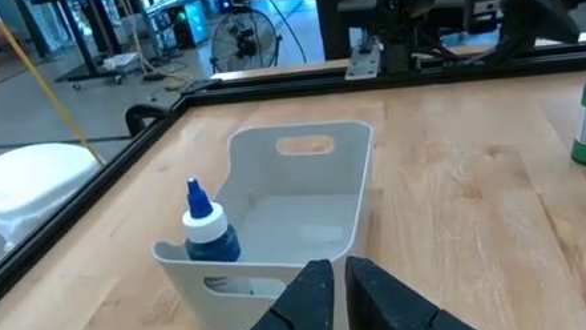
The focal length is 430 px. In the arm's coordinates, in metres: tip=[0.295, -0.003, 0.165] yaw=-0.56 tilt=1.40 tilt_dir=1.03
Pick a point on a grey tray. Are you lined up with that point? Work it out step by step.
Grey tray: pixel (311, 161)
Going straight down, the gripper lands: below the picture
Gap right in the picture ≈ -0.011 m
Gap up in the picture ≈ 0.317 m
Picture right, in the arm's axes = (cos(yaw), sin(yaw)) = (cos(-0.56), sin(-0.56)) = (0.847, -0.531)
Picture up, in the arm's axes = (-sin(yaw), cos(yaw)) = (0.531, 0.847)
Move = gap right × picture right + gap up × picture up = -0.011 × (0.847, -0.531) + 0.317 × (0.531, 0.847) = (0.159, 0.274) m
Goal = tip + move = (0.295, -0.003) + (0.159, 0.274) = (0.454, 0.271) m
Length of the move = √(0.159² + 0.274²) = 0.317 m
Lined up (within 0.02 m)? 0.317 ≥ 0.02, so no
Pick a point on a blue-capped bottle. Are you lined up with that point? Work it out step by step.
Blue-capped bottle: pixel (206, 232)
Going straight down, the gripper lands: below the picture
Gap right in the picture ≈ -0.078 m
Gap up in the picture ≈ 0.142 m
Picture right, in the arm's axes = (cos(yaw), sin(yaw)) = (cos(-0.56), sin(-0.56)) = (0.847, -0.531)
Picture up, in the arm's axes = (-sin(yaw), cos(yaw)) = (0.531, 0.847)
Move = gap right × picture right + gap up × picture up = -0.078 × (0.847, -0.531) + 0.142 × (0.531, 0.847) = (0.009, 0.162) m
Goal = tip + move = (0.295, -0.003) + (0.009, 0.162) = (0.304, 0.159) m
Length of the move = √(0.009² + 0.162²) = 0.162 m
Lined up (within 0.02 m)? 0.162 ≥ 0.02, so no
